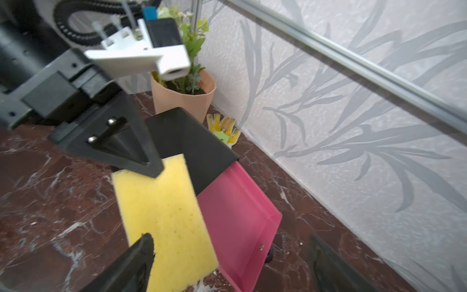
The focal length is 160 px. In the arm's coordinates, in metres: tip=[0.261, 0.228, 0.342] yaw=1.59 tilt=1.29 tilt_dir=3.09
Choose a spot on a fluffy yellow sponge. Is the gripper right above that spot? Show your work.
Fluffy yellow sponge: pixel (158, 203)
Spot straight below the gripper: (202, 276)
Offset right in the image ≈ -0.055 m
Offset up in the image ≈ 0.045 m
Image right, in the arm's axes = (cos(yaw), sin(yaw)) = (cos(1.59), sin(1.59)) = (-0.019, 1.000)
Image up, in the arm's axes = (-sin(yaw), cos(yaw)) = (-1.000, -0.019)
Move = offset right · image right + offset up · image up = -0.055 · (-0.019, 1.000) + 0.045 · (-1.000, -0.019) = (-0.044, -0.056) m
Goal = tip + move = (0.261, 0.228) + (-0.044, -0.056) = (0.217, 0.172) m
Length of the move = √((-0.044)² + (-0.056)²) = 0.071 m
Lined up (within 0.02 m)? 0.071 ≥ 0.02, so no
